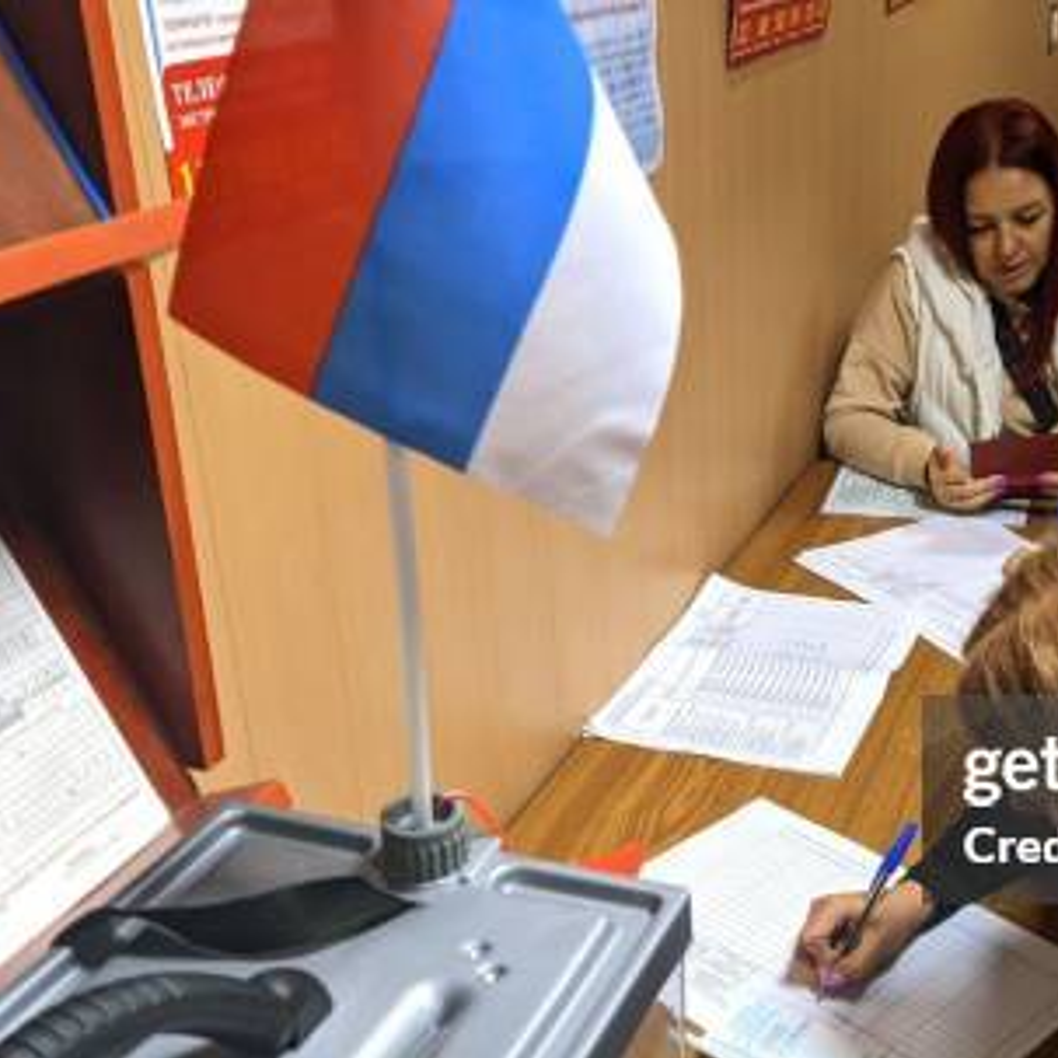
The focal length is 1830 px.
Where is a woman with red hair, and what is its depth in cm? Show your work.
Position in the image: (1007, 329)
Edge pixels: (993, 501), (1021, 103)
Span in the image = sqrt((1021 - 993)**2 + (501 - 103)**2) = 399 px
True span ~ 49.1 cm
Distance = focal length * true span / span in the image = 1830 * 49.1 / 399 = 225.2 cm
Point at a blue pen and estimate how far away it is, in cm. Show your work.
Position in the image: (871, 899)
Edge pixels: (818, 993), (913, 822)
Span in the image = sqrt((913 - 818)**2 + (993 - 822)**2) = 196 px
True span ~ 14.6 cm
Distance = focal length * true span / span in the image = 1830 * 14.6 / 196 = 136.3 cm
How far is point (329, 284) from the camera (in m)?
0.807
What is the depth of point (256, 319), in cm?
81.9
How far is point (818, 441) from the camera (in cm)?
227.8
